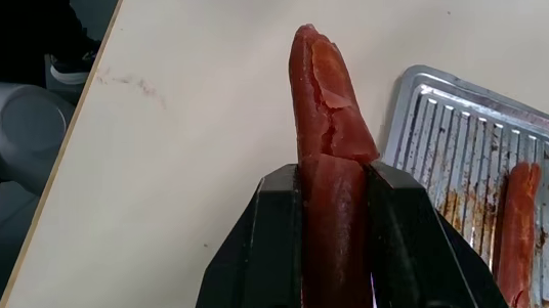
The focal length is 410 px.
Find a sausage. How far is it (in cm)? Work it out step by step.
Location: (517, 233)
Edge pixels: (501, 235), (533, 237)
Span in the image = sqrt((533 - 501)**2 + (237 - 235)**2) = 32 px
Physical span ~ 1.9 cm
Depth = focal length * physical span / span in the image = 410 * 1.9 / 32 = 24.3 cm
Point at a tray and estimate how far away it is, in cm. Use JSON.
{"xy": [458, 135], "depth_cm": 27.7}
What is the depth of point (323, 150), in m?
0.093
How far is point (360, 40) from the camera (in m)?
0.313
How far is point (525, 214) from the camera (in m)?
0.244
